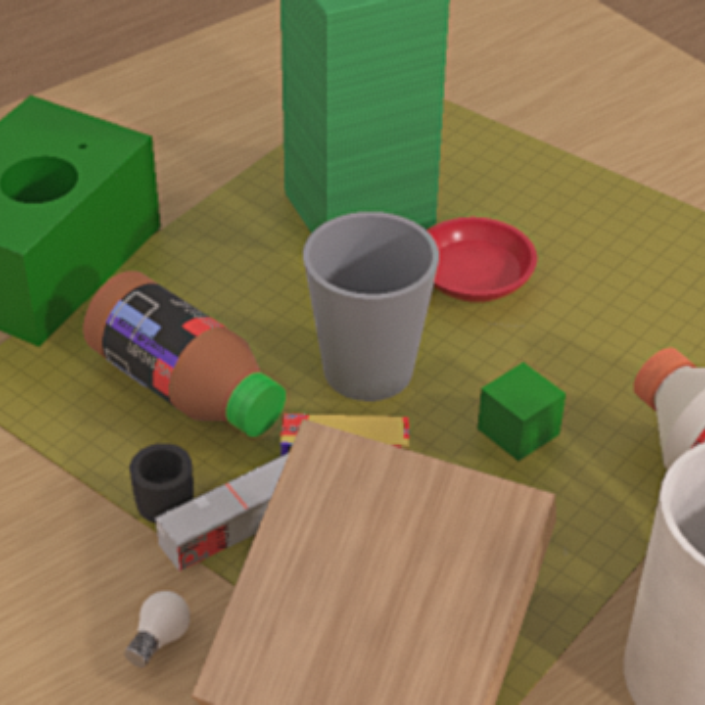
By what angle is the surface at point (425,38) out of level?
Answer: ~90 deg.
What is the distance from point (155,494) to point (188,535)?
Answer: ~2.9 centimetres.
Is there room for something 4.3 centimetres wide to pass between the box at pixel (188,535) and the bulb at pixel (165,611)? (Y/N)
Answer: N.
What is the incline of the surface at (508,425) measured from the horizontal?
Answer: ~90 deg.
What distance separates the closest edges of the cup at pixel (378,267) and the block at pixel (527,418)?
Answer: ~4.3 centimetres.
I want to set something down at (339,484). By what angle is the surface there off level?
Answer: ~23 deg.
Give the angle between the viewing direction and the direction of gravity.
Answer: ~47 deg.
